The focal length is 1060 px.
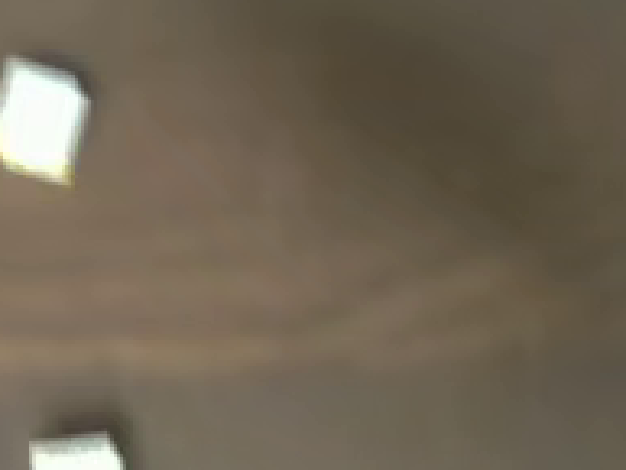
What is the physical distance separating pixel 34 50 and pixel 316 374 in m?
0.186

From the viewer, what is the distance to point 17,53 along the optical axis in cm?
45.0

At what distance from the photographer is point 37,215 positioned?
17.02 inches

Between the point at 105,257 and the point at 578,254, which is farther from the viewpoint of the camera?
the point at 578,254

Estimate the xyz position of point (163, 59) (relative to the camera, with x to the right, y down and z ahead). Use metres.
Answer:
(-0.068, -0.078, 0.466)

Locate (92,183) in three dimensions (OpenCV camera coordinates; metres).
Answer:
(-0.095, -0.022, 0.442)

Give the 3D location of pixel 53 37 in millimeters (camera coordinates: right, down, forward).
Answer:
(-115, -88, 456)

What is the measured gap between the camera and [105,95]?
1.492 feet

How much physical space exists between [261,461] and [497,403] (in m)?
0.104

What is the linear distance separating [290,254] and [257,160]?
0.144 ft

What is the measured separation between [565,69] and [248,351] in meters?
0.202

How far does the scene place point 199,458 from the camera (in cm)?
42.2

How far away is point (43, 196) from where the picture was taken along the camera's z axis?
435 mm

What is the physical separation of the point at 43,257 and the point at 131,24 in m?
0.115

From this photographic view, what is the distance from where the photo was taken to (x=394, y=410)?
44.9 centimetres

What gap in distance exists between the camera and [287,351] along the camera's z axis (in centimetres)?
44.4

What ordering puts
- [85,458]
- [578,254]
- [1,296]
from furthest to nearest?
[578,254]
[1,296]
[85,458]

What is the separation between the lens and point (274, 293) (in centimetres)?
44.9

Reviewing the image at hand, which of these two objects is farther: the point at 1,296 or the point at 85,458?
the point at 1,296

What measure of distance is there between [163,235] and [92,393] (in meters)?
0.074

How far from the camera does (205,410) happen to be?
0.428m

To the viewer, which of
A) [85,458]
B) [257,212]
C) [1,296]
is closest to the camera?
[85,458]

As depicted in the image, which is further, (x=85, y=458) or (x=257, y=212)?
(x=257, y=212)
